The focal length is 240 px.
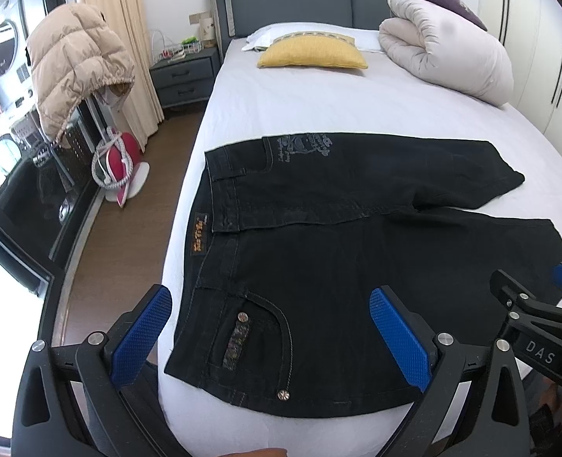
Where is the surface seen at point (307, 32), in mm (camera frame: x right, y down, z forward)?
(133, -902, 857)

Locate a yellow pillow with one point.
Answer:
(313, 53)

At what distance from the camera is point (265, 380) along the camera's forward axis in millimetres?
218

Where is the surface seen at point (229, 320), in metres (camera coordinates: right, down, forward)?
(-0.057, 0.104, 0.259)

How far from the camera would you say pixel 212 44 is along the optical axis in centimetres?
142.4

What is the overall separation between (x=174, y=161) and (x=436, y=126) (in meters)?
1.390

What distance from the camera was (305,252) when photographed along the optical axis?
0.315 metres

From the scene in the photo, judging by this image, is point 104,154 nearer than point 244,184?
No

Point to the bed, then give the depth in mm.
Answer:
(317, 100), 617 mm

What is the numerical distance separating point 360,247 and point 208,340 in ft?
0.744

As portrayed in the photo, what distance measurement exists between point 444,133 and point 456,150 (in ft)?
0.334

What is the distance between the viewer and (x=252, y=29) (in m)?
1.311

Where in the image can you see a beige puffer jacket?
(76, 64)

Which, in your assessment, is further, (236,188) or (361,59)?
(361,59)

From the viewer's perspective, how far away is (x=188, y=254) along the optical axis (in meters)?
0.306

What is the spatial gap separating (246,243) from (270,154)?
0.187 meters

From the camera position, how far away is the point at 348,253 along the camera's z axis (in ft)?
1.032

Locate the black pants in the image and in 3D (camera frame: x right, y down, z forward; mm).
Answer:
(340,263), at (77, 46, 306)

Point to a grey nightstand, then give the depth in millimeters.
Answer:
[185, 76], 1393 millimeters

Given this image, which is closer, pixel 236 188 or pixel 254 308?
pixel 254 308

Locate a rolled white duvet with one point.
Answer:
(450, 45)

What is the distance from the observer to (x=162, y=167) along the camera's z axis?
134.9 cm

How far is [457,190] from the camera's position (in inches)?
14.82
